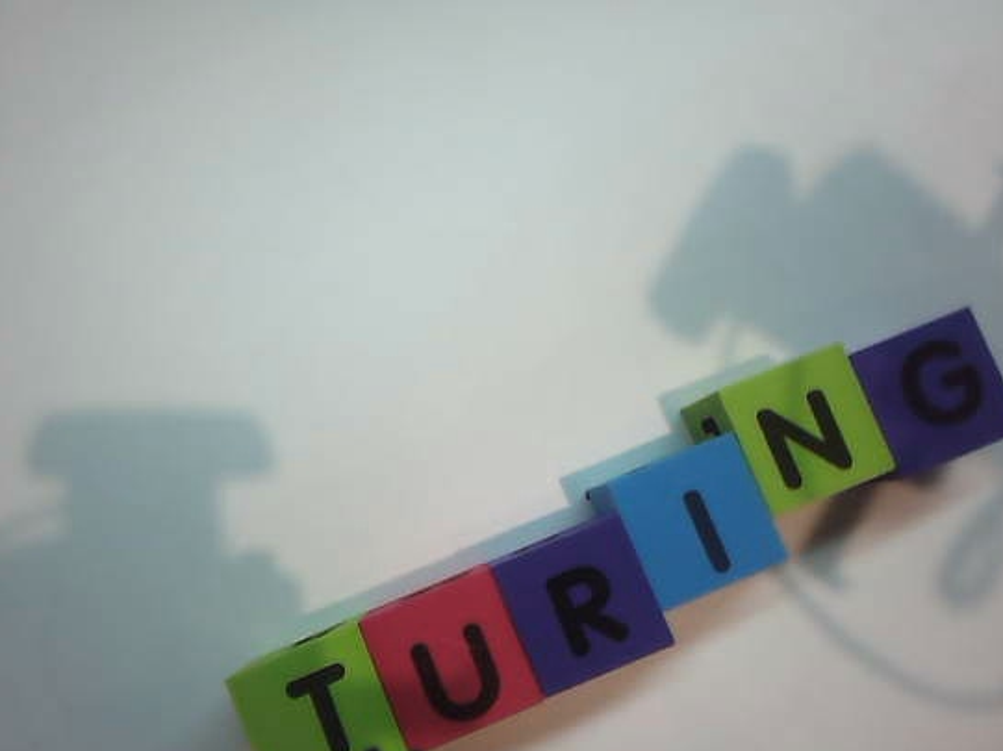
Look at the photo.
If a gripper meant to grasp the leftmost of the purple block at (942, 403) or the light blue block at (694, 514) in the image slipped onto the other one, which did it end up grasping?

The purple block

To drag the light blue block at (694, 514) away from the centre of the photo, which way should it be pulled, right or left?

Right

Pushing it away from the image centre, which direction does the purple block at (942, 403) go: right or left?

Right

